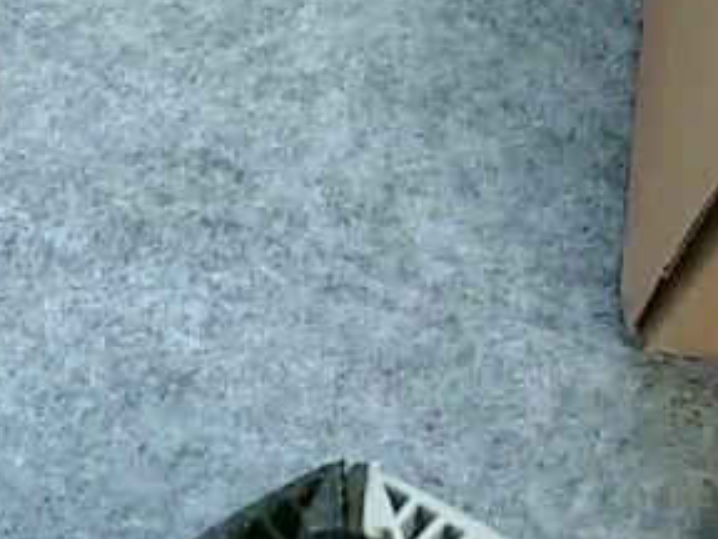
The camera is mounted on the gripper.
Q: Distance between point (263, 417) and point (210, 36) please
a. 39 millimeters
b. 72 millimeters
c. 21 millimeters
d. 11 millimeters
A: b
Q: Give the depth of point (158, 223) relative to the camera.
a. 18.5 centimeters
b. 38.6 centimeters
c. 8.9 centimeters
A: a
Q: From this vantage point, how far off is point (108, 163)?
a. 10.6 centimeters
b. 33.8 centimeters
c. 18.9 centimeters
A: c
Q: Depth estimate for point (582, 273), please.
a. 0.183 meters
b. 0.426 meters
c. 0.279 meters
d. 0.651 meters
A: a
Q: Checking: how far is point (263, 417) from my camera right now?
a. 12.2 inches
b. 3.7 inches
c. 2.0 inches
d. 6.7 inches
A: d
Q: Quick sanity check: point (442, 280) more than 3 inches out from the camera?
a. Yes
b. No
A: a
